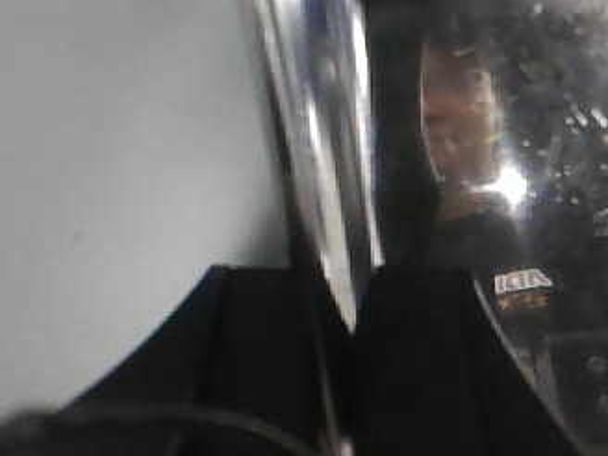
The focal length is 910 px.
[request] From the camera's point of view, is pixel (262,301) or pixel (573,199) farther away?
1. pixel (573,199) 2. pixel (262,301)
[reply] 1
[request] What distance separates pixel (327,169) from the camera?
1. 41.7 cm 2. 24.5 cm 3. 14.4 cm 4. 71.1 cm
[reply] 3
[request] Let me know the depth of pixel (571,173).
1. 15.3 cm 2. 33.4 cm 3. 7.0 cm
[reply] 1
[request] Checking: how far is pixel (295,165) from my camera right now?
1. 9.1 cm 2. 13.5 cm
[reply] 2
